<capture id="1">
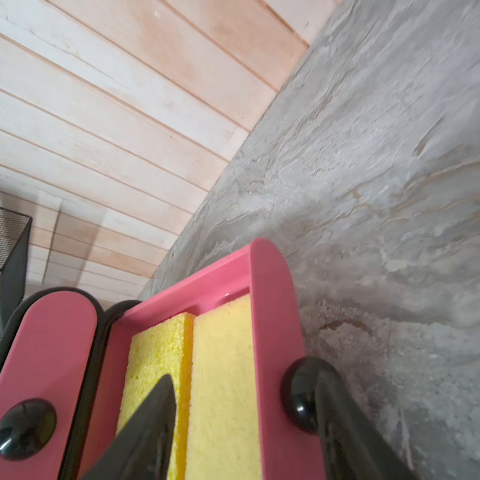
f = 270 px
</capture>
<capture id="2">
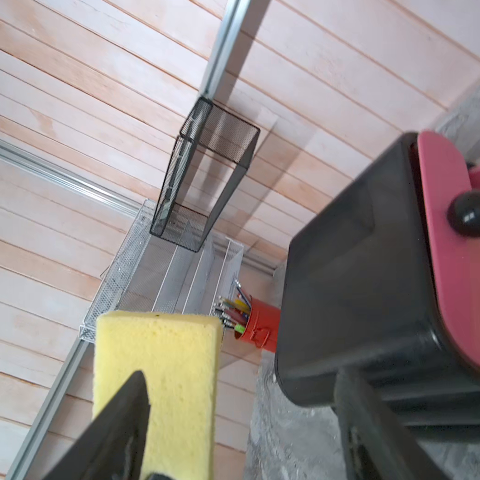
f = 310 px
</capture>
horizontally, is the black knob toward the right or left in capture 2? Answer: right
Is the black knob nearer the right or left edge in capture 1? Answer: left
